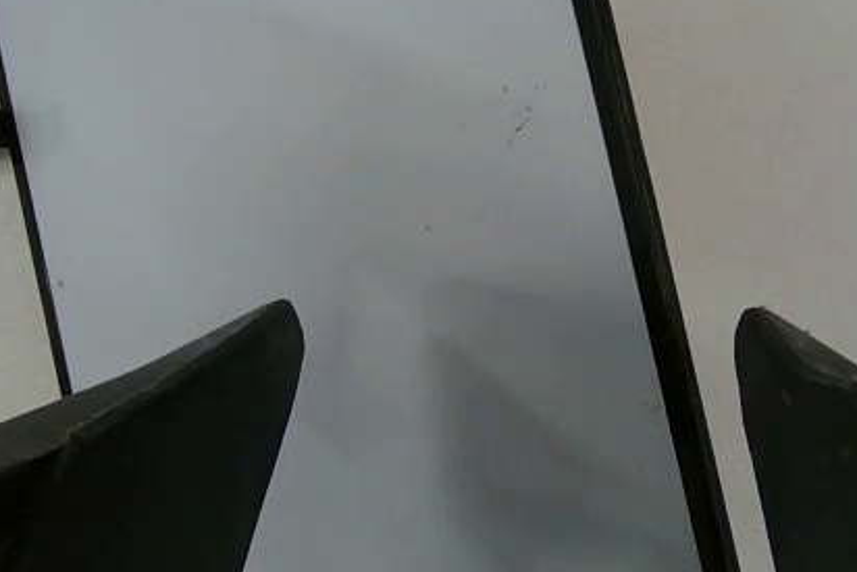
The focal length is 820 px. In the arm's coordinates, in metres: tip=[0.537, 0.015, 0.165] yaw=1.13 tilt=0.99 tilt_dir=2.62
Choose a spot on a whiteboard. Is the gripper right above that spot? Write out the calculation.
Whiteboard: pixel (283, 30)
Spot straight below the gripper: (511, 325)
Gap right in the picture ≈ -0.050 m
Gap up in the picture ≈ 0.065 m
Picture right, in the arm's axes = (cos(yaw), sin(yaw)) = (cos(1.13), sin(1.13)) = (0.427, 0.904)
Picture up, in the arm's axes = (-sin(yaw), cos(yaw)) = (-0.904, 0.427)
Move = gap right × picture right + gap up × picture up = -0.050 × (0.427, 0.904) + 0.065 × (-0.904, 0.427) = (-0.080, -0.017) m
Target = tip + move = (0.537, 0.015) + (-0.080, -0.017) = (0.457, -0.002) m
Distance to move = √((-0.080)² + (-0.017)²) = 0.082 m
Lined up (within 0.02 m)? 0.082 ≥ 0.02, so no
